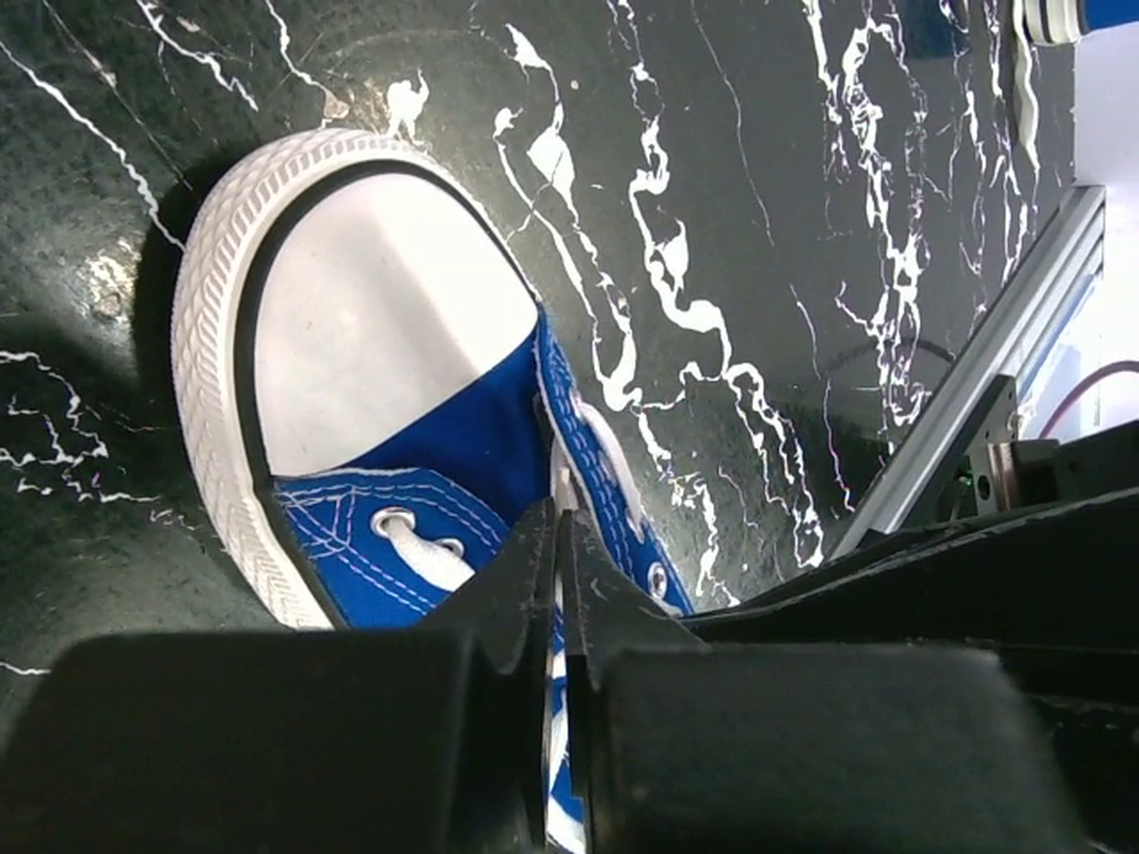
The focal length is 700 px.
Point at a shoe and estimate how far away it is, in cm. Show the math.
Position in the image: (374, 378)
Opposite edges: (207, 506), (555, 342)
Span in pixels = sqrt((555 - 207)^2 + (506 - 342)^2) = 385 px
Physical span: about 8.1 cm
Distance = focal length * physical span / span in pixels = 700 * 8.1 / 385 = 14.7 cm
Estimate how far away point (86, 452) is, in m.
0.142
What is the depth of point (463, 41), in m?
0.177
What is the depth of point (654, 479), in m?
0.262
